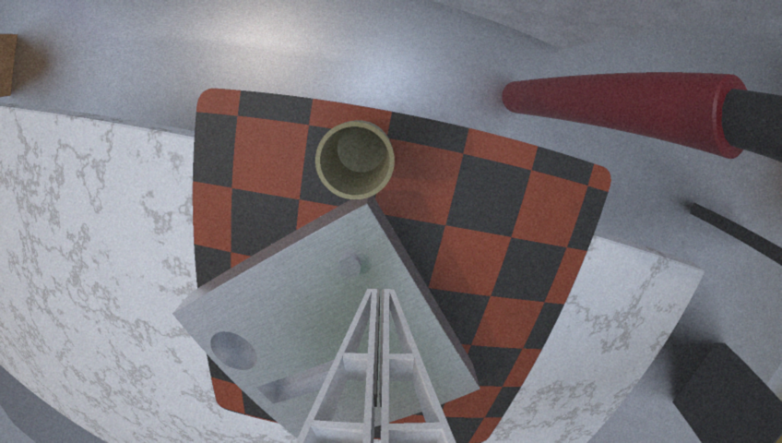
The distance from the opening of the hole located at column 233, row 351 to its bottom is 1.1 in.
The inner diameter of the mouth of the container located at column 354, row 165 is 1.6 in.
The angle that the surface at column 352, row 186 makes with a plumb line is 2 deg.
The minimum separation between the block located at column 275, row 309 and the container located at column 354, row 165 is 0.4 in.
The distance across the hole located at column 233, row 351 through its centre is 1.8 in.
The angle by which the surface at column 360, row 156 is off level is 0 deg.
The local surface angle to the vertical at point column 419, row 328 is 90 deg.
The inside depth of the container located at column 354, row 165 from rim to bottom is 2.1 in.
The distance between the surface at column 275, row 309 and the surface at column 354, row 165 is 4.9 in.
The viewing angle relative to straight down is 20 deg.
